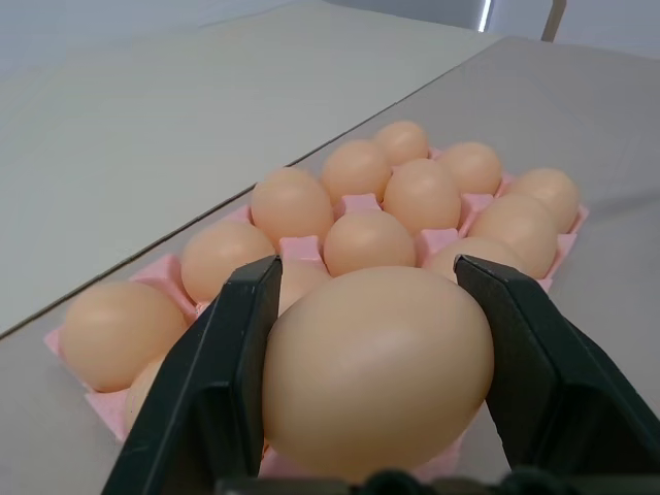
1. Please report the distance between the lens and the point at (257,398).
The distance between the lens and the point at (257,398) is 6.9 centimeters.
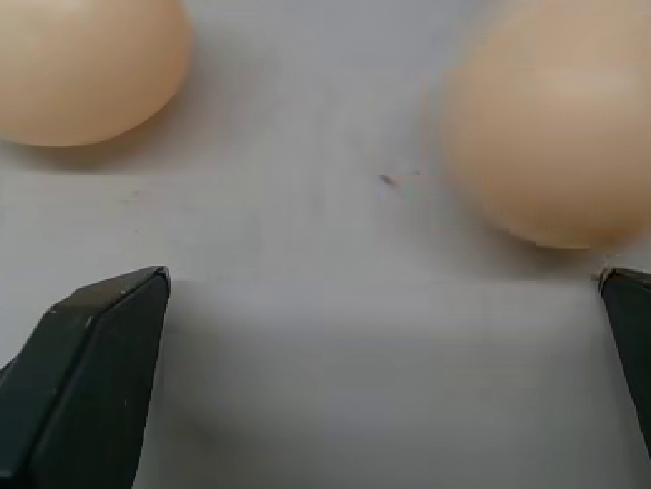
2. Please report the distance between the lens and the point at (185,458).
The distance between the lens and the point at (185,458) is 9.1 centimeters.
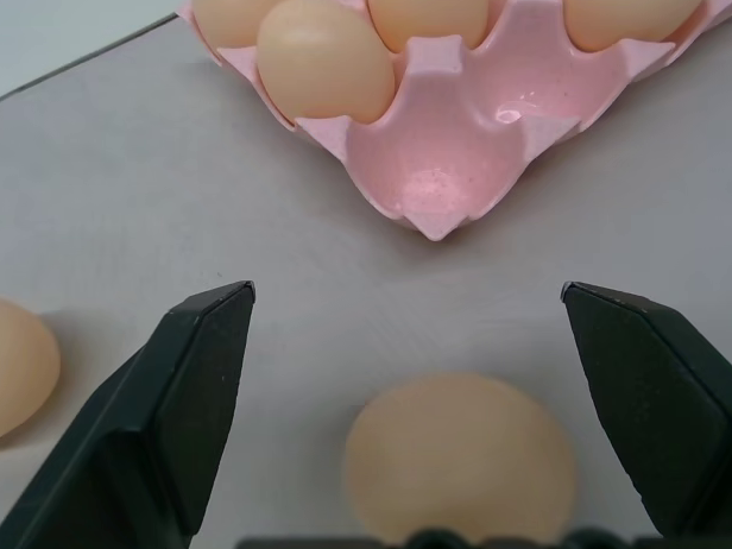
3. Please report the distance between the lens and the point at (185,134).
The distance between the lens and the point at (185,134) is 17.3 centimeters.
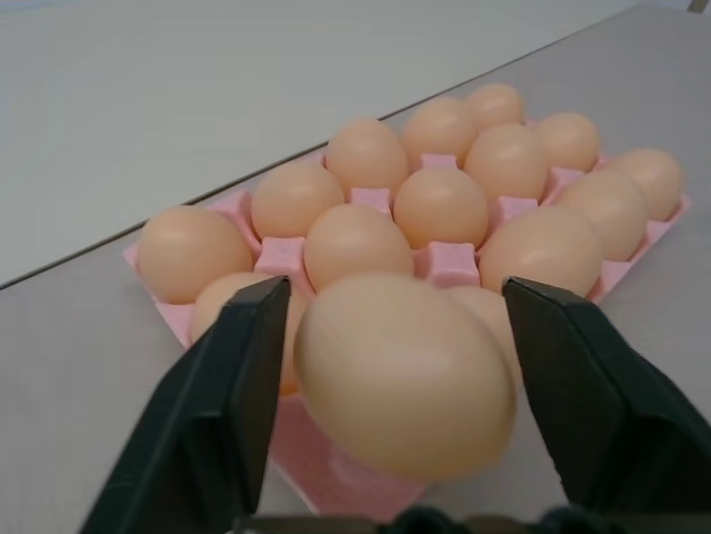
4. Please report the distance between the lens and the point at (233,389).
The distance between the lens and the point at (233,389) is 6.3 centimeters.
